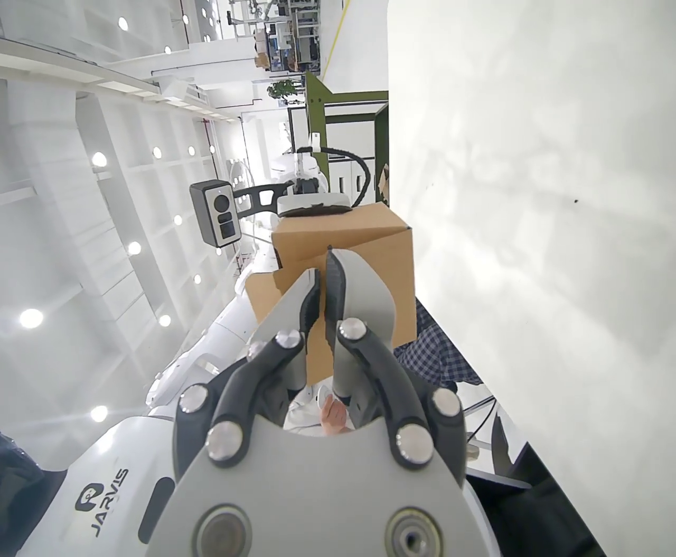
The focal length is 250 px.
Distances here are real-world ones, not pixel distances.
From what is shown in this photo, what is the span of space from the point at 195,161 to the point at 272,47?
315.0 centimetres

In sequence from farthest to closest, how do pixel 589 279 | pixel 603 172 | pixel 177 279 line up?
pixel 177 279 > pixel 589 279 > pixel 603 172

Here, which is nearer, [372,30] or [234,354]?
[234,354]

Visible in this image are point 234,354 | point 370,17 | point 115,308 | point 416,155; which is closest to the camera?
point 416,155

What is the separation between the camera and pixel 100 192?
346.9cm

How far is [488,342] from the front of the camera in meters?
0.33

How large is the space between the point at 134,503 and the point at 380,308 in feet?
1.27

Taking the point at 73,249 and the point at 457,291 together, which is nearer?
the point at 457,291

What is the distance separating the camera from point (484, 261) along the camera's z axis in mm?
318

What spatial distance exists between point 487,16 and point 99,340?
5.06 meters

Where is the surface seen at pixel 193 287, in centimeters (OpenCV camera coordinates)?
(-304.6, 53.1, 520.8)

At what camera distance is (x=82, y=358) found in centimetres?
314.1

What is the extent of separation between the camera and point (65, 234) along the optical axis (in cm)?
299.1

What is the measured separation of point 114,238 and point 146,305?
1205 millimetres

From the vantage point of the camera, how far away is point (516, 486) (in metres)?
0.52

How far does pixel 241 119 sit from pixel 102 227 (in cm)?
355.4

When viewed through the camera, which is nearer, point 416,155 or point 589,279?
point 589,279

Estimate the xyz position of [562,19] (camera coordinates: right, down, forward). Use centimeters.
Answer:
(17.5, -18.9, 17.2)

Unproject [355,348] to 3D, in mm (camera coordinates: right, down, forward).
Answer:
(6, 27, 78)

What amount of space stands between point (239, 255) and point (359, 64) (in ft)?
18.52

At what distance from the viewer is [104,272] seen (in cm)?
343.3

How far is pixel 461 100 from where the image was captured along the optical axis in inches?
12.25

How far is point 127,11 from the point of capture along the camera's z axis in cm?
343.4
